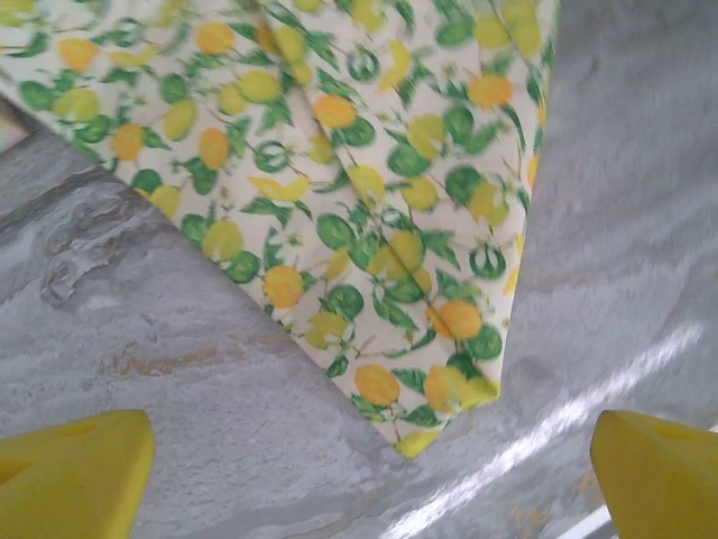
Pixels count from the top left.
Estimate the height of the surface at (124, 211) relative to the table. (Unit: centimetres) 0.0
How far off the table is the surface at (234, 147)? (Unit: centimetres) 1.7
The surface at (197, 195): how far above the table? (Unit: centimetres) 1.5
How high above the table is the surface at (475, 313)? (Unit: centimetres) 2.8
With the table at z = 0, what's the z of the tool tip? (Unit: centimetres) 15.3
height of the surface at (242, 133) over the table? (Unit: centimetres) 1.6
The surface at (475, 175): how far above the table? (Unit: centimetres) 1.6
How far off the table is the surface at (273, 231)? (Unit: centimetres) 1.8
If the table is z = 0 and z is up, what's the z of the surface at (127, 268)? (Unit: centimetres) 0.0
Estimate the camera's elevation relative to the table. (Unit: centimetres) 24.9
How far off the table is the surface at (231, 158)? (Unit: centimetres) 1.8
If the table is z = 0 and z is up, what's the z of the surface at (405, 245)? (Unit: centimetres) 1.6
